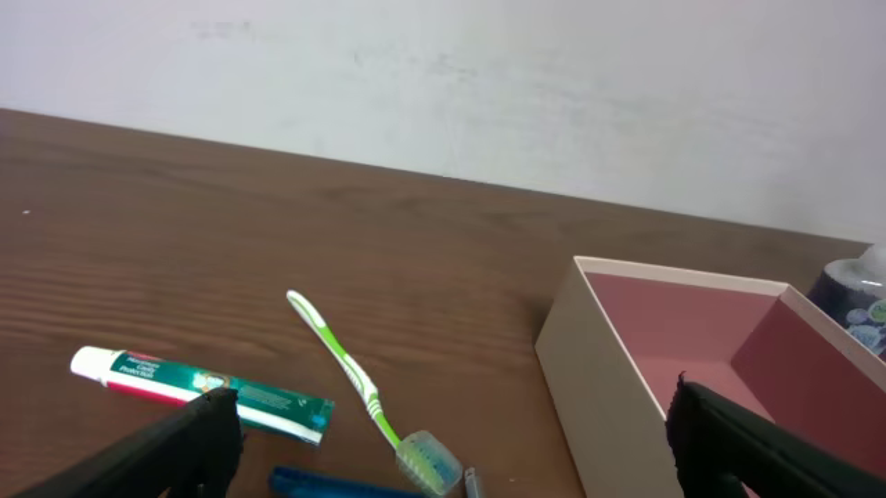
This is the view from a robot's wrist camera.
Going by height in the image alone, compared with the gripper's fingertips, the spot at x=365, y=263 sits higher.
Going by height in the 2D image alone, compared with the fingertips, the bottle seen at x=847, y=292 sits higher.
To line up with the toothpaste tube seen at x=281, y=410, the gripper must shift left.
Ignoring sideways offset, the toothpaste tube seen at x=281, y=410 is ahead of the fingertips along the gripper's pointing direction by 12.1 cm.
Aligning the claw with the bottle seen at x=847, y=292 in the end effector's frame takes 33.8 cm right and 12.4 cm down.
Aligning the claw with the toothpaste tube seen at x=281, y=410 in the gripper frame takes 9.5 cm left and 12.5 cm down.
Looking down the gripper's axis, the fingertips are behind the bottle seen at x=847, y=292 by 25.0 cm.
